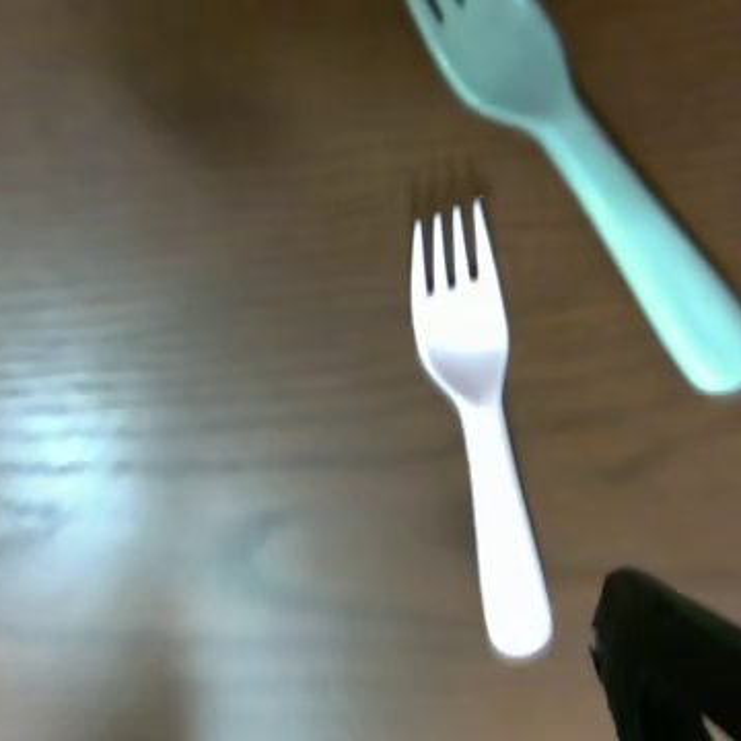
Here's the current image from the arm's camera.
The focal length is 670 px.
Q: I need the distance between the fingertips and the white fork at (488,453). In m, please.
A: 0.126
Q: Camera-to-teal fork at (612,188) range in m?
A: 0.171
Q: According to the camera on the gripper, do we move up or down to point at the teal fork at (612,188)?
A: up
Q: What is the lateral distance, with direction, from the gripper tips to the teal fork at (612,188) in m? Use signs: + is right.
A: 0.086
